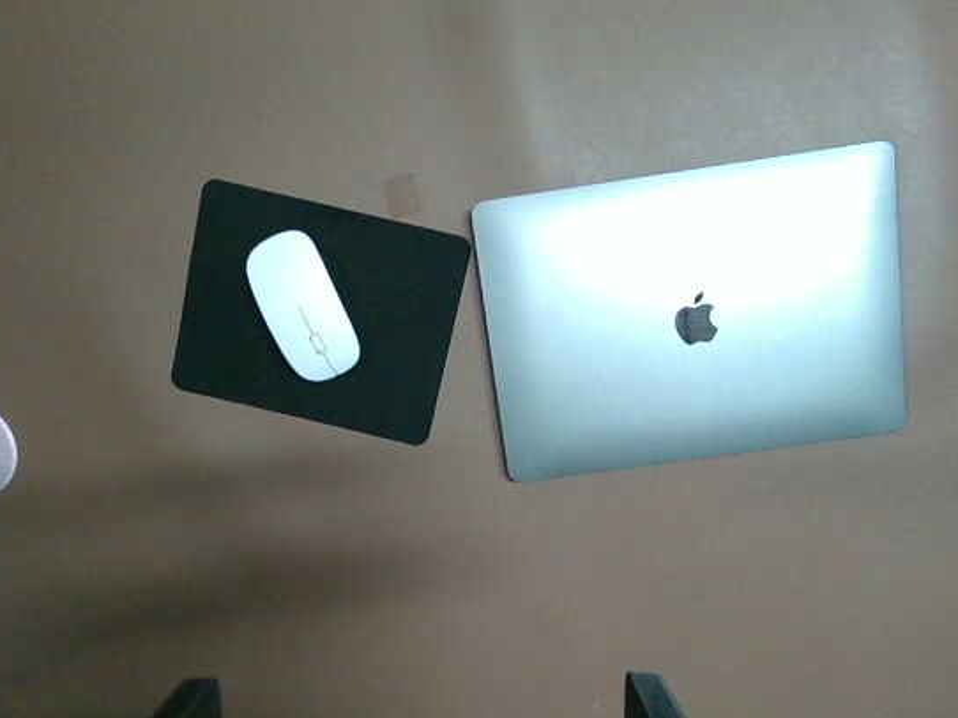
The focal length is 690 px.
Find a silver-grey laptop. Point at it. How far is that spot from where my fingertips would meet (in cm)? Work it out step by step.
Where the fingertips would meet: pixel (427, 691), depth: about 16.4 cm
Silver-grey laptop: pixel (709, 310), depth: about 50.0 cm
Ahead = object depth - fingertip depth = 50.0 - 16.4 = 33.6 cm
Right of the fingertips: about 18.5 cm
Down from the fingertips: about -15.1 cm
Total distance = sqrt(ahead^2 + right^2 + down^2) = sqrt(33.6^2 + 18.5^2 + (-15.1)^2) = 41.2 cm
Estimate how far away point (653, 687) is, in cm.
13.9
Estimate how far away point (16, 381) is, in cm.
53.9
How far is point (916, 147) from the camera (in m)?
0.480
